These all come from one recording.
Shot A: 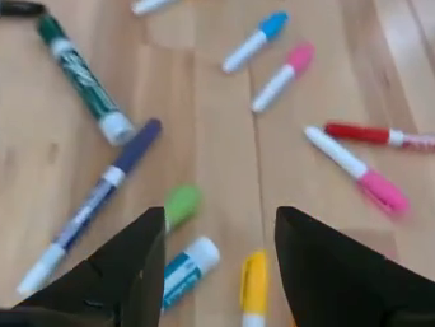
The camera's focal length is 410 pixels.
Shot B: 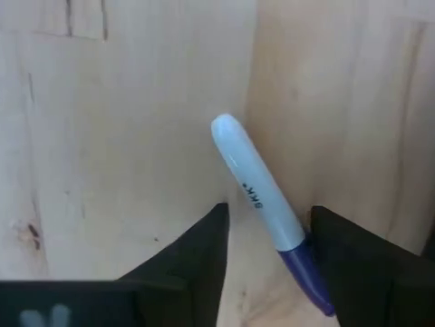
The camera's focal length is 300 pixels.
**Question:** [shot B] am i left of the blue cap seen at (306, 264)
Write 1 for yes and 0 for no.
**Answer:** 1

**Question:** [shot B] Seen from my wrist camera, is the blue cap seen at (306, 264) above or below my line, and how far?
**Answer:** You need 0.009 metres down.

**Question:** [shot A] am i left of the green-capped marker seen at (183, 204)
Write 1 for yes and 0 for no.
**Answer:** 0

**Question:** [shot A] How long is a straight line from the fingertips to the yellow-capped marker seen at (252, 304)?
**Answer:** About 0.135 metres straight-line.

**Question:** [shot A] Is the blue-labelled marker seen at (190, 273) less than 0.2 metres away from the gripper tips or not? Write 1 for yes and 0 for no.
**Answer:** 1

